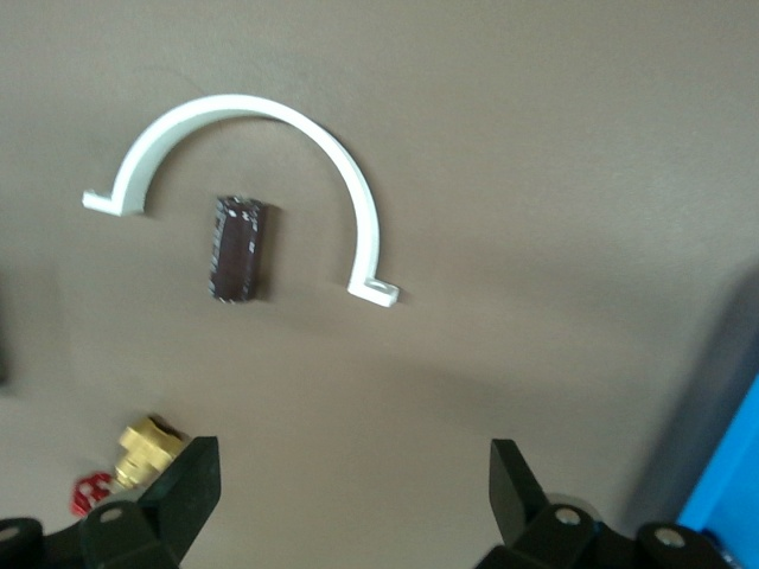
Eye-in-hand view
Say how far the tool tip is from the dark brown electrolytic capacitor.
16.5 centimetres
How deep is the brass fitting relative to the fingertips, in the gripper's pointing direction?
14.7 centimetres
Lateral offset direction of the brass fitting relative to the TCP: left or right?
left
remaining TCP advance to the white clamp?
11.0 centimetres
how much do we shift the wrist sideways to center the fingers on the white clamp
left: 9.8 centimetres
